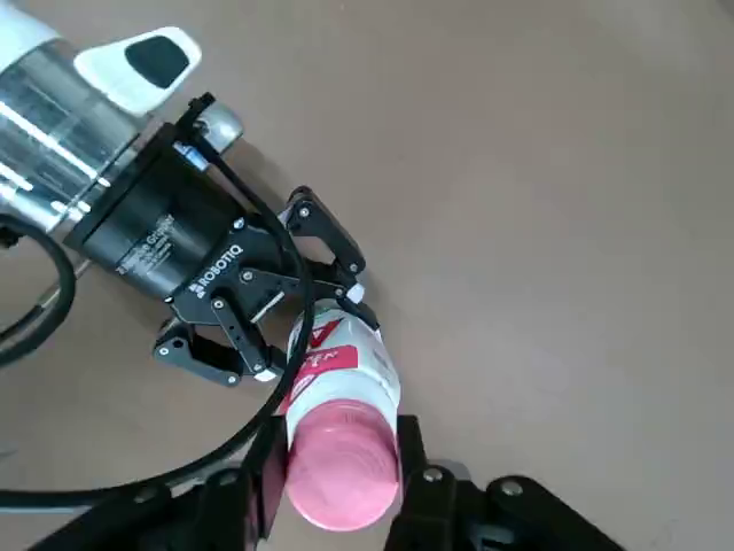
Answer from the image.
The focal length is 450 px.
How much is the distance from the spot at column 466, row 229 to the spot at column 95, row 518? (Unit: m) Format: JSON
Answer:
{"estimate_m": 0.311}
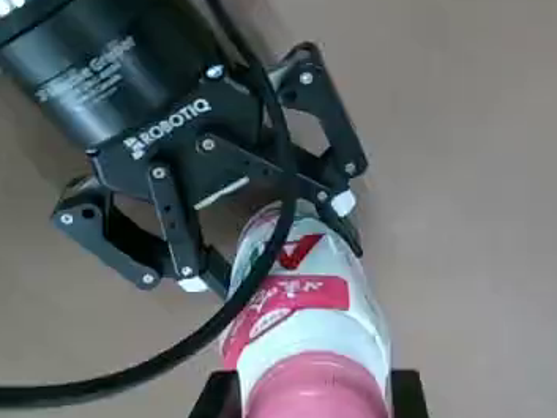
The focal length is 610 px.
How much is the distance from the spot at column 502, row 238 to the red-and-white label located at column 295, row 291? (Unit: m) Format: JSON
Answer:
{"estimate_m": 0.204}
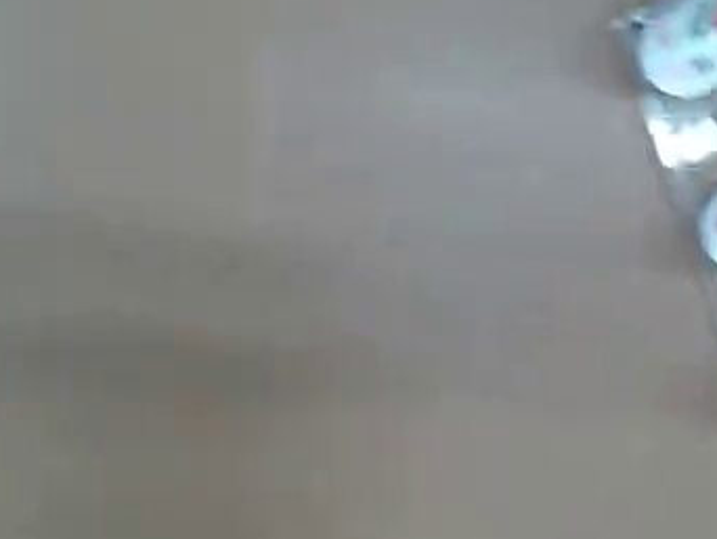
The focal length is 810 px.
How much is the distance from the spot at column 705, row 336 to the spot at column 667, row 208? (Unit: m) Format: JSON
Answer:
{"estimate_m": 0.105}
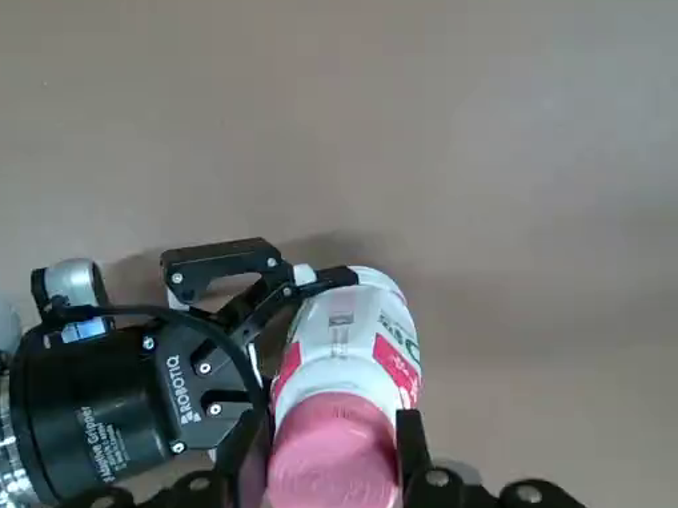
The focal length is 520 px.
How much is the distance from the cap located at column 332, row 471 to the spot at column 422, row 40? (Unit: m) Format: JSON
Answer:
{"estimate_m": 0.283}
